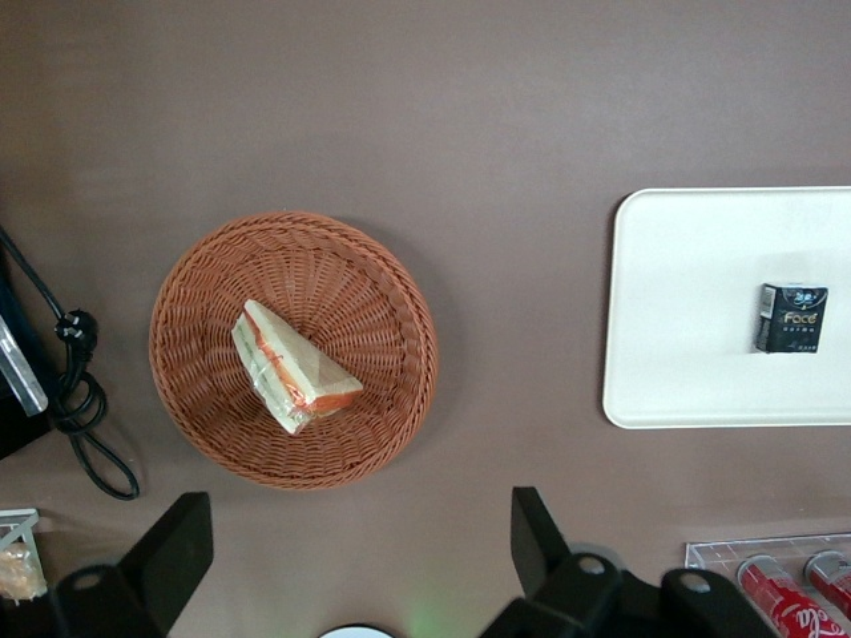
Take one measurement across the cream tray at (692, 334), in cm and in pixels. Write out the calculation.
True span: about 26.6 cm
Edge pixels: (726, 188), (726, 427)
Span in pixels = 427 - 188 = 239 px
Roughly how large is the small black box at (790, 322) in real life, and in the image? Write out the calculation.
True span: about 7.0 cm
Edge pixels: (789, 352), (793, 286)
Span in pixels = sqrt((793 - 789)^2 + (352 - 286)^2) = 66 px
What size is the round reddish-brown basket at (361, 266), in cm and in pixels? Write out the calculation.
True span: about 29.0 cm
Edge pixels: (149, 350), (436, 350)
Span in pixels = 436 - 149 = 287 px
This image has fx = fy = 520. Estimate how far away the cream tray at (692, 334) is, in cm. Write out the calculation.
Depth = focal length * true span / span in pixels = 520 * 26.6 / 239 = 57.9 cm
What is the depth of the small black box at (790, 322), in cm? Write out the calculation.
Depth = focal length * true span / span in pixels = 520 * 7.0 / 66 = 55.2 cm
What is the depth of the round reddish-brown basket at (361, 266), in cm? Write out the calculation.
Depth = focal length * true span / span in pixels = 520 * 29.0 / 287 = 52.5 cm
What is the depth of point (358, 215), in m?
0.54
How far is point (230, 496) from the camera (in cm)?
61.5
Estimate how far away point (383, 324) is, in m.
0.55
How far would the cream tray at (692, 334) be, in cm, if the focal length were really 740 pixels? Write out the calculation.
Depth = focal length * true span / span in pixels = 740 * 26.6 / 239 = 82.4 cm
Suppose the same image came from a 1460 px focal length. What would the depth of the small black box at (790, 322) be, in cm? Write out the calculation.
Depth = focal length * true span / span in pixels = 1460 * 7.0 / 66 = 154.8 cm
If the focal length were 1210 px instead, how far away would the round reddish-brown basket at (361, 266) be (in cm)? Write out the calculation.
Depth = focal length * true span / span in pixels = 1210 * 29.0 / 287 = 122.3 cm
